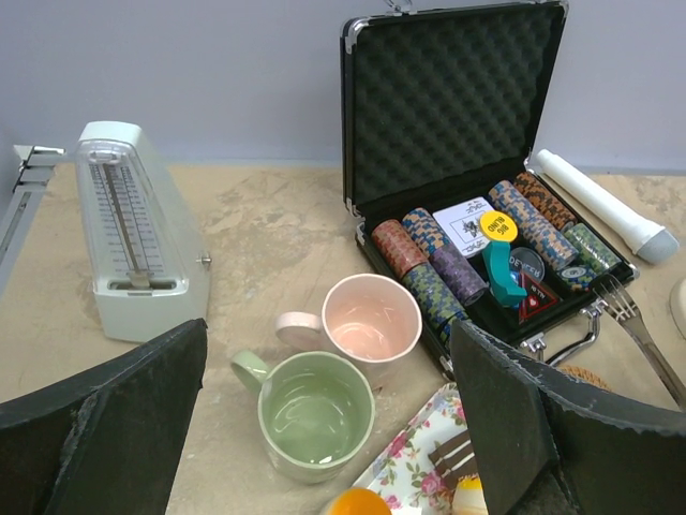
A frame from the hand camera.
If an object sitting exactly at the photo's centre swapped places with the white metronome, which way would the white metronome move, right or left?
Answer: right
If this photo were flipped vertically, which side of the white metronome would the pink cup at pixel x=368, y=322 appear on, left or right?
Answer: right
